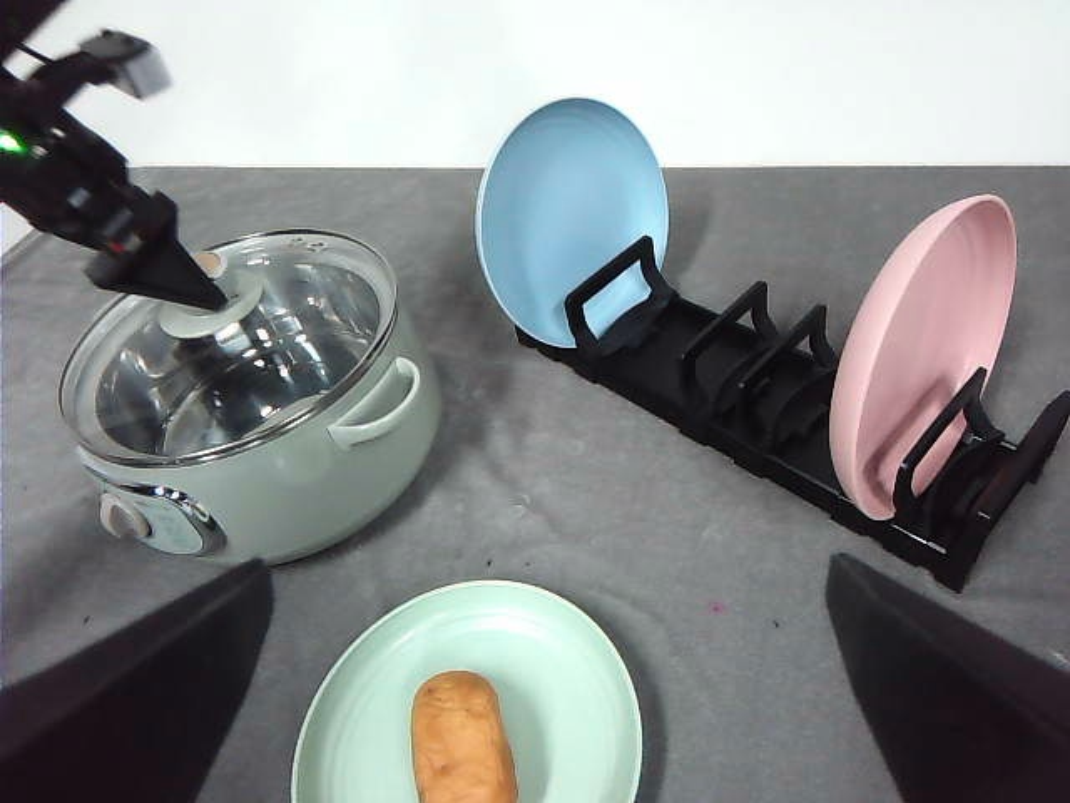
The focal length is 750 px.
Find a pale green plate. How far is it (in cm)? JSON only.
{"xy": [343, 743], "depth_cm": 45.5}
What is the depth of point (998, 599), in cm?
46.6
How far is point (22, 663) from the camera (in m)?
0.539
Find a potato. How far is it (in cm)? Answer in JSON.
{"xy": [463, 736], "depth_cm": 40.5}
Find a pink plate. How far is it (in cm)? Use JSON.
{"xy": [928, 370], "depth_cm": 52.2}
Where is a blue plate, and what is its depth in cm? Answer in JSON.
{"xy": [569, 201], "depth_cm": 64.7}
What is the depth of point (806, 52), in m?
0.756
